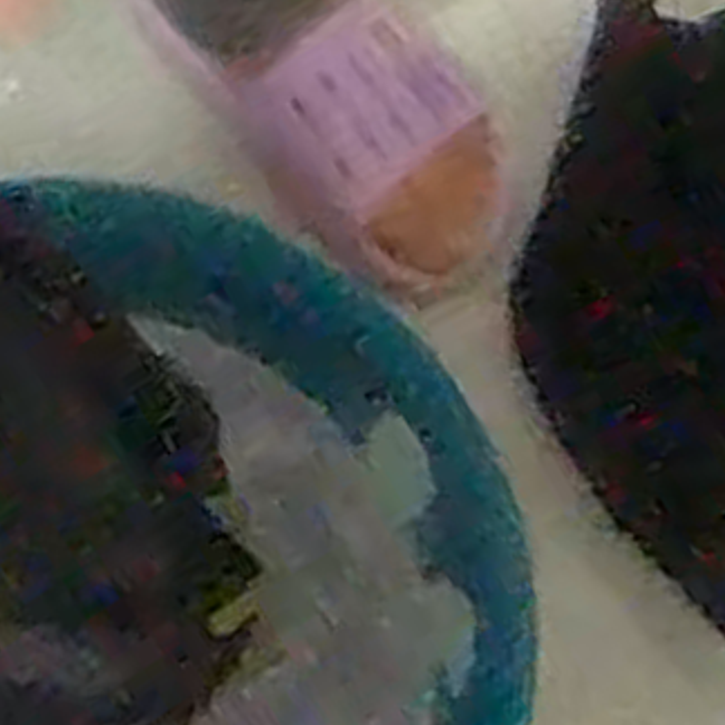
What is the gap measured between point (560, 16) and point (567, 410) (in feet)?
0.68

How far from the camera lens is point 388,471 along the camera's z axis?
755mm

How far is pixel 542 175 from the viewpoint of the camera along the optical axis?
874mm

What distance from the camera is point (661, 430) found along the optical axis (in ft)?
2.72

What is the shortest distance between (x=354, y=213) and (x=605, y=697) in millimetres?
252

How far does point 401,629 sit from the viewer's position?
0.74 metres

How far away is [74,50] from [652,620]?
40.5 cm

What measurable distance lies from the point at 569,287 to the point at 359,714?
0.24 meters

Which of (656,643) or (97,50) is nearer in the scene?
(656,643)

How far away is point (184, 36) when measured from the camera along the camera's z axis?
2.904ft

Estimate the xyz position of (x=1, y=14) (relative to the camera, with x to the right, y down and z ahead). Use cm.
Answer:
(-18.7, -18.1, 91.0)

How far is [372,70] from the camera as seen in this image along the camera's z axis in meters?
0.85

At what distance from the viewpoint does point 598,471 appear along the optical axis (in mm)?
834

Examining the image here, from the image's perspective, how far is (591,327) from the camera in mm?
846

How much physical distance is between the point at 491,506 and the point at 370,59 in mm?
253

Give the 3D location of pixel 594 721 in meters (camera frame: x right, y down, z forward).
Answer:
(0.103, 0.161, 0.805)

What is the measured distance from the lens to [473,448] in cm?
71.4

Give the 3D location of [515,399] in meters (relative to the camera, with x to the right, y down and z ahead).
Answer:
(0.071, 0.017, 0.842)

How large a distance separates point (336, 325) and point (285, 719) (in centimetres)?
16.5
